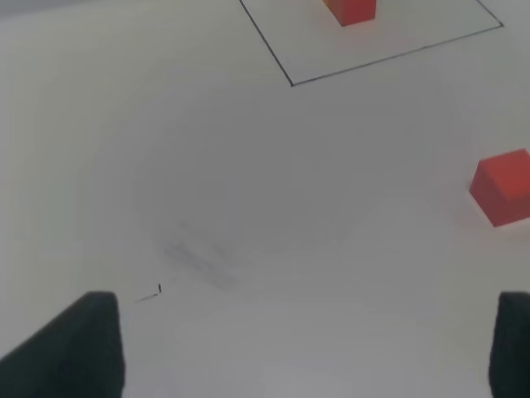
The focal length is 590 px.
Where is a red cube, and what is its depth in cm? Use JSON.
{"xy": [510, 187], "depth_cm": 44.9}
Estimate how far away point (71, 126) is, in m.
0.557
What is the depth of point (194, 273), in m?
0.453
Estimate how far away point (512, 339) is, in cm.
11.2
